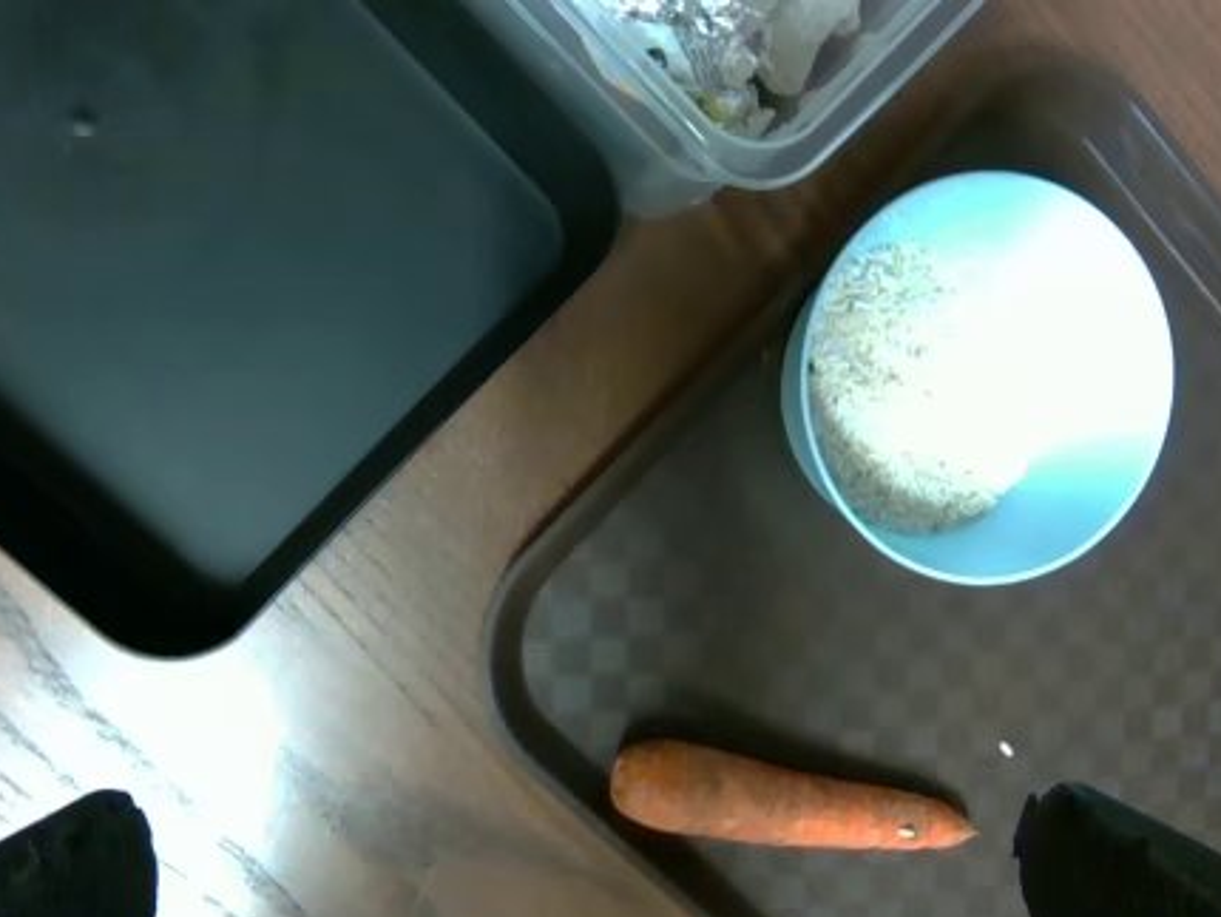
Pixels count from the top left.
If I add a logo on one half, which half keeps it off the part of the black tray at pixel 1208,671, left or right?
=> Left
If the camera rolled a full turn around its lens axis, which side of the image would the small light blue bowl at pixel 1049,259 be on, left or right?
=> Right
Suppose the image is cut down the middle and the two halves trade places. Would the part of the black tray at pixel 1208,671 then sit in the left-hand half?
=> Yes
